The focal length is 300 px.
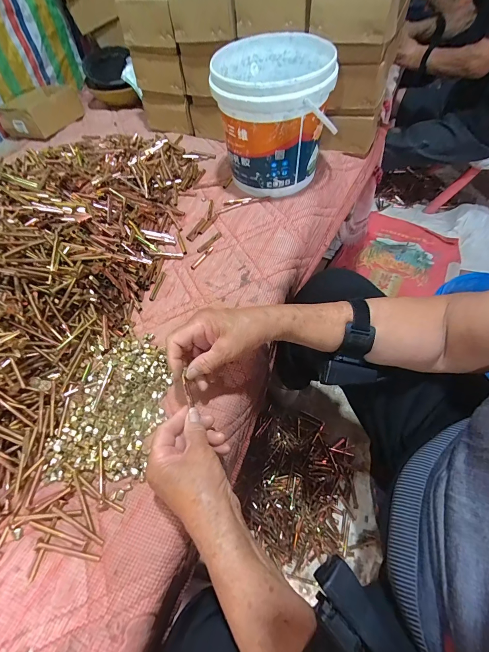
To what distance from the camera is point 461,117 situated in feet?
3.309

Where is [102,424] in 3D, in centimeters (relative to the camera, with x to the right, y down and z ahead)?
(-17.3, 12.0, 36.6)

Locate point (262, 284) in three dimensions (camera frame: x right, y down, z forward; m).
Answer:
(0.029, -0.068, 0.486)

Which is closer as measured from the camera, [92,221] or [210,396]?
[210,396]

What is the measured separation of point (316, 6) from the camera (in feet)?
1.665

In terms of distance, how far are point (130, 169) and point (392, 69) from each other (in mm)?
971

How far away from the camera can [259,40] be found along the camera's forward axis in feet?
1.774

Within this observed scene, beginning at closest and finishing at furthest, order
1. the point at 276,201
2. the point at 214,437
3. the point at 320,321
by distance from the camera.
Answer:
the point at 214,437 < the point at 320,321 < the point at 276,201

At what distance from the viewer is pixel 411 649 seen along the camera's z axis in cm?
28.6

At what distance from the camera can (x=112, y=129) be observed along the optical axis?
81.6 centimetres

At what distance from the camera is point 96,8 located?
0.814 meters

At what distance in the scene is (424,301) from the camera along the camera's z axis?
1.251 ft

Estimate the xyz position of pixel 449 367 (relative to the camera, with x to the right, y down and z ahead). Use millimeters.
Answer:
(259, 53, 379)

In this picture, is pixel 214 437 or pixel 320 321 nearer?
pixel 214 437

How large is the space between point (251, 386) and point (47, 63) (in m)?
1.100

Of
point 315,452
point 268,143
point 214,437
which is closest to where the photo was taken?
point 214,437

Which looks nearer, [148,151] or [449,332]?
[449,332]

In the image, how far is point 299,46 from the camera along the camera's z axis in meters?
0.537

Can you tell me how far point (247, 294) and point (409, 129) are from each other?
103.2 centimetres

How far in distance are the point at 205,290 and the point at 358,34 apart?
51.3 centimetres

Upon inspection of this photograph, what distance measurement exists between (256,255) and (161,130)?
1.697 feet

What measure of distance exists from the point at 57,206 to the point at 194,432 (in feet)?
1.547

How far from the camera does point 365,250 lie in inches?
46.08
